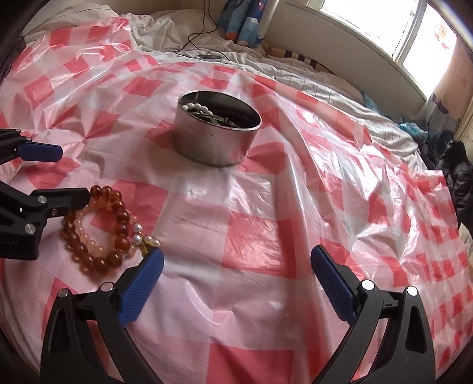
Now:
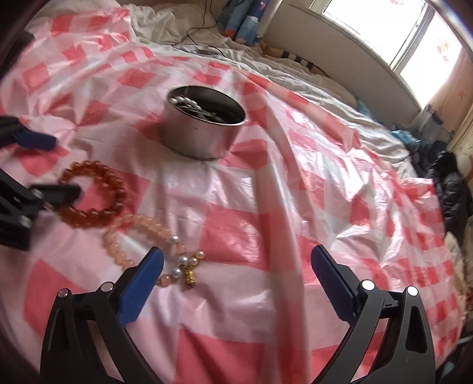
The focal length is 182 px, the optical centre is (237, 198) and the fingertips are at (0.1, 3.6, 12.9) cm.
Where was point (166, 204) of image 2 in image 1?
[187, 214]
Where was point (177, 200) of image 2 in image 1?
[198, 210]
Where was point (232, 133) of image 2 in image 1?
[249, 137]
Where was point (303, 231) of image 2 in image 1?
[326, 234]
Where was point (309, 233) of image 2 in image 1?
[332, 236]
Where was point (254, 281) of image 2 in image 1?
[280, 289]
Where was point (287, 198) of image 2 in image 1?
[306, 200]
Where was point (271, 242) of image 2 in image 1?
[295, 247]
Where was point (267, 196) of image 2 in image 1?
[287, 200]
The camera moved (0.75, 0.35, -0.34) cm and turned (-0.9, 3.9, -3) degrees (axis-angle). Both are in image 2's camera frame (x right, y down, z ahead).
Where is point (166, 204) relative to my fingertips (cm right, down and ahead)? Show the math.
In image 1: (187, 214)
Lens distortion: small
Corrected for the turn = (187, 214) rotated by (0.9, -3.9, 3) degrees = (173, 208)
Disparity in x = 173 - 166 = 7 px, too small to triangulate
Depth by eye: about 14.2 cm
Right of the camera: about -5.8 cm
Down from the camera: about 0.5 cm
From the fingertips = (right, down, depth) - fingertips = (-5.8, 0.5, 14.2) - (0.1, 3.6, 12.9) = (-5.9, -3.1, 1.3) cm
Between the fingers? no
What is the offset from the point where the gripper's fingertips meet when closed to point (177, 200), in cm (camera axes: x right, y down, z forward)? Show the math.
In image 1: (198, 210)
Lens distortion: small
Corrected for the turn = (198, 210) rotated by (0.9, -3.9, 3) degrees = (184, 205)
Disparity in x = 184 - 177 = 7 px, too small to triangulate
Depth by eye: about 14.8 cm
Right of the camera = (x - centre x) * depth / focal length = (177 - 237) * 14.8 / 182 = -4.9 cm
Down from the camera = (y - centre y) * depth / focal length = (200 - 198) * 14.8 / 182 = 0.2 cm
From the fingertips = (right, down, depth) - fingertips = (-4.9, 0.2, 14.8) - (0.1, 3.6, 12.9) = (-5.0, -3.4, 1.9) cm
Between the fingers? no
